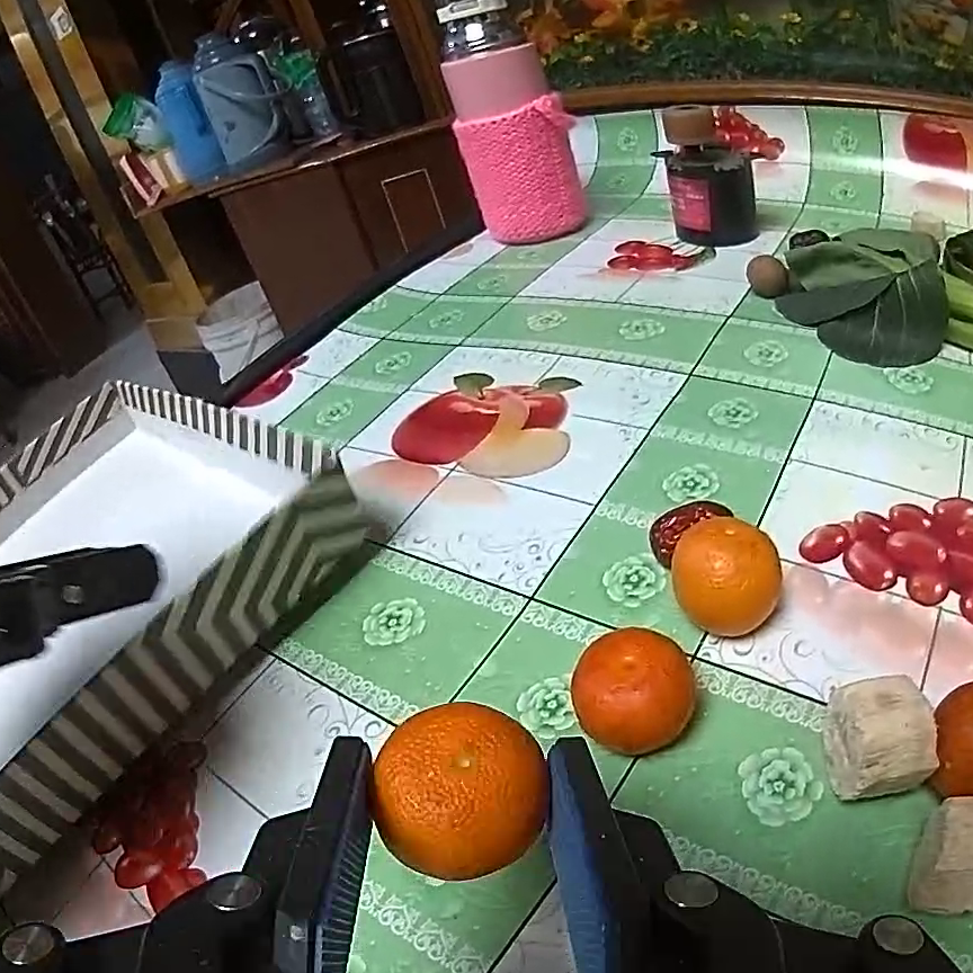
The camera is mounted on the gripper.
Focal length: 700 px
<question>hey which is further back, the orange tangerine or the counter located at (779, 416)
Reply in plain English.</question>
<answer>Out of the orange tangerine and the counter, the one further from the camera is the counter.</answer>
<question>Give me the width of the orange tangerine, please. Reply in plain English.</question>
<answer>The estimated width of the orange tangerine is 2.9 cm.</answer>
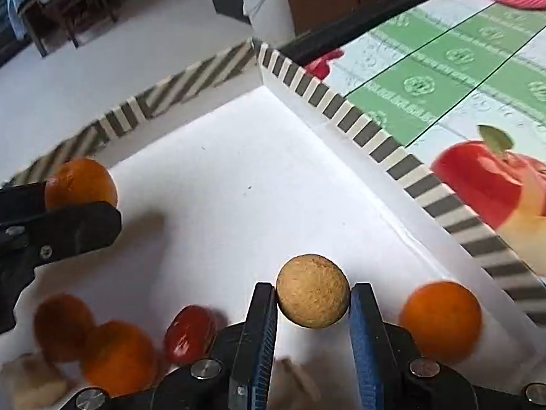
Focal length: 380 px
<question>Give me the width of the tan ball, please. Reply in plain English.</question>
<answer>The estimated width of the tan ball is 2.3 cm.</answer>
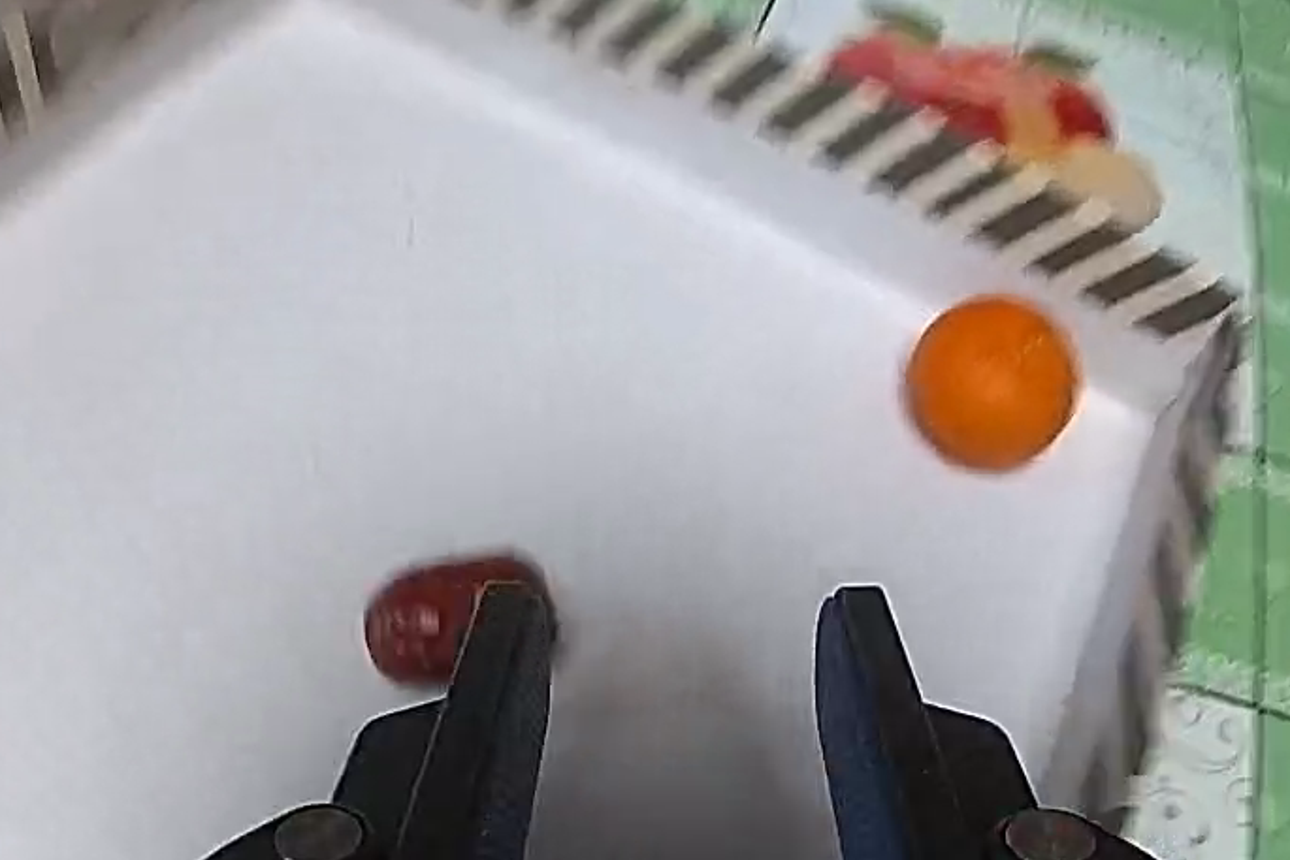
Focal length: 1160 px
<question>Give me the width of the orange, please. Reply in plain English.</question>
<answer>The estimated width of the orange is 3.2 cm.</answer>
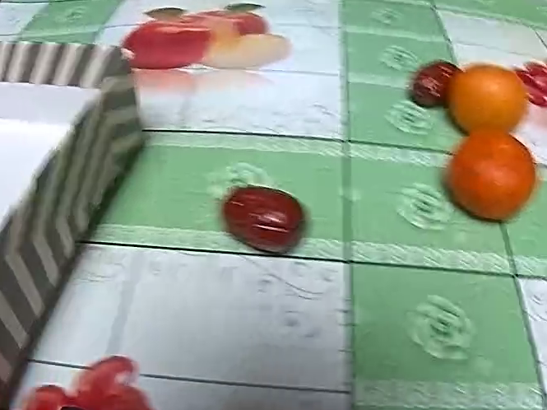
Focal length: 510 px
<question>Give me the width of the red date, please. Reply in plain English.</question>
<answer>The estimated width of the red date is 2.8 cm.</answer>
